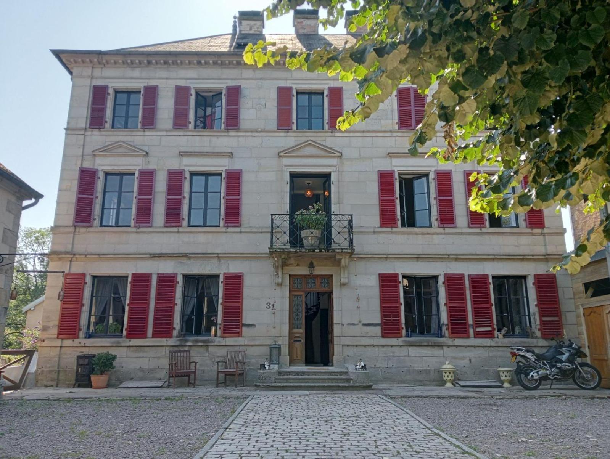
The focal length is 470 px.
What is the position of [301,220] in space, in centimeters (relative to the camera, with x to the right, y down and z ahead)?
(-9, -26, 1284)

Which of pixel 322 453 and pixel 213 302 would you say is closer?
pixel 322 453

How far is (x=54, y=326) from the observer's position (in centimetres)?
1265

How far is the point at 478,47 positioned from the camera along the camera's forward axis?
335 centimetres

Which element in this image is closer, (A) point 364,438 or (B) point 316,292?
(A) point 364,438

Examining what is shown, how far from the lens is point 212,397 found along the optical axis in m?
9.96

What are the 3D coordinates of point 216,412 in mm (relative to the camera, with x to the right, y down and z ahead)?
(-1523, 3168, 8109)

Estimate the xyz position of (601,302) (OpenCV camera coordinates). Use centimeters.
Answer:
(740, 181, 1172)

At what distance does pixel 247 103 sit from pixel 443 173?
627cm

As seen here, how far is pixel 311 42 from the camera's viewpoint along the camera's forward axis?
16.6 metres

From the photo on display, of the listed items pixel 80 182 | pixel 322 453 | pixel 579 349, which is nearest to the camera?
pixel 322 453

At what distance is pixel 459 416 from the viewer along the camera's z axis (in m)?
7.82

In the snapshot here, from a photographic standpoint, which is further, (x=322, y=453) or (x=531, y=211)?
(x=531, y=211)

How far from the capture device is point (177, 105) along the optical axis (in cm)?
1425

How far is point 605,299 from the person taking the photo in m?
11.5

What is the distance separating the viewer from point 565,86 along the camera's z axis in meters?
3.50

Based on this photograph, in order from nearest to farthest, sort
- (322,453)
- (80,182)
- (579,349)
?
(322,453)
(579,349)
(80,182)

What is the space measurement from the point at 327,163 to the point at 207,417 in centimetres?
832

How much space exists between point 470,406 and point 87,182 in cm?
1151

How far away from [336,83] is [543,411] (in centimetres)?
1043

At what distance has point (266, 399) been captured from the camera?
9.51 meters

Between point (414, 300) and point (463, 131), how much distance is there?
28.8 ft

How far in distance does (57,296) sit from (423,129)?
12164 millimetres
